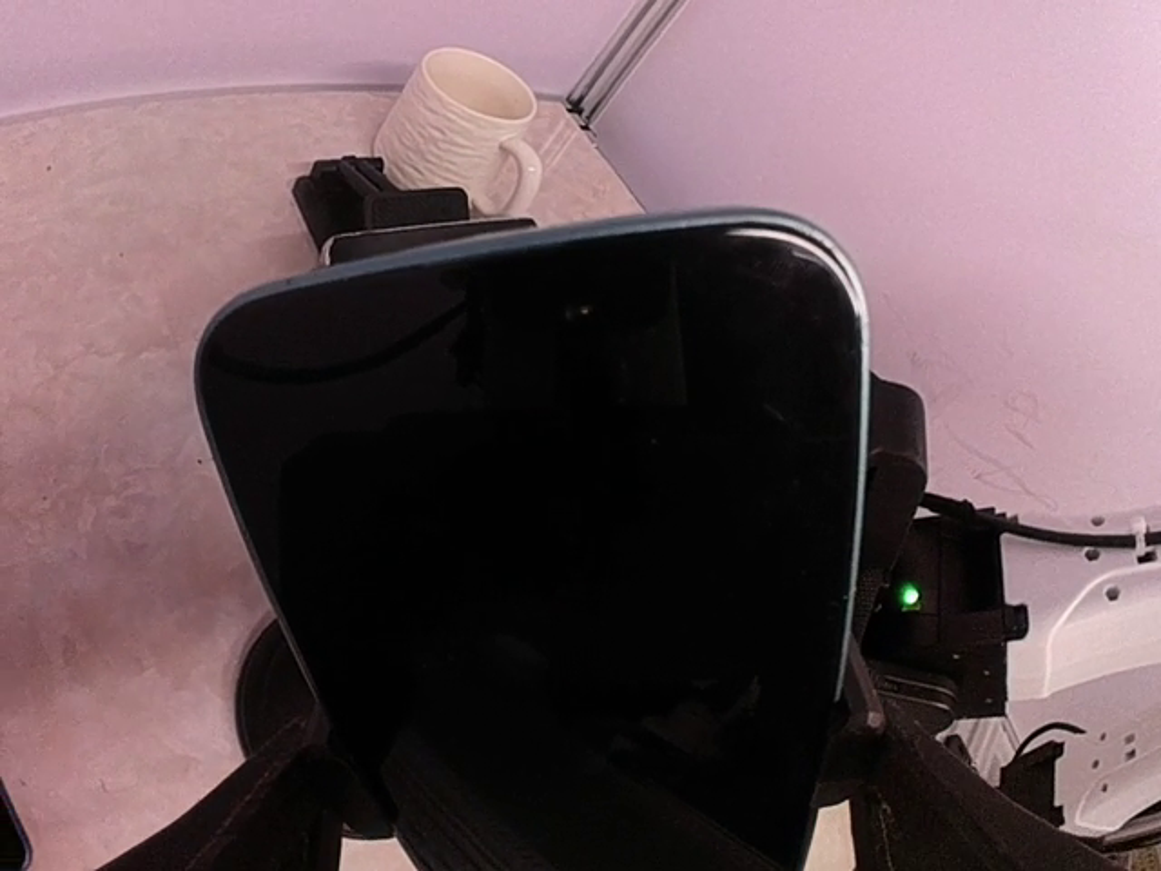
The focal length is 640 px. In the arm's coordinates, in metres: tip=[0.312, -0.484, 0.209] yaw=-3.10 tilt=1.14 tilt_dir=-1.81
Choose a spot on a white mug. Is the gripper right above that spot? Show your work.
White mug: at (461, 117)
Going straight down, the gripper lands at: (590, 753)
Gap right in the picture ≈ -0.021 m
Gap up in the picture ≈ 0.369 m
Picture right, in the arm's axes = (cos(yaw), sin(yaw)) = (cos(-3.10), sin(-3.10)) = (-0.999, -0.042)
Picture up, in the arm's axes = (-sin(yaw), cos(yaw)) = (0.042, -0.999)
Move = gap right * picture right + gap up * picture up = -0.021 * (-0.999, -0.042) + 0.369 * (0.042, -0.999) = (0.036, -0.368) m
Goal = tip + move = (0.312, -0.484) + (0.036, -0.368) = (0.348, -0.852) m
Distance to move = sqrt(0.036^2 + (-0.368)^2) = 0.370 m
Lined up (within 0.02 m)? 0.370 >= 0.02, so no
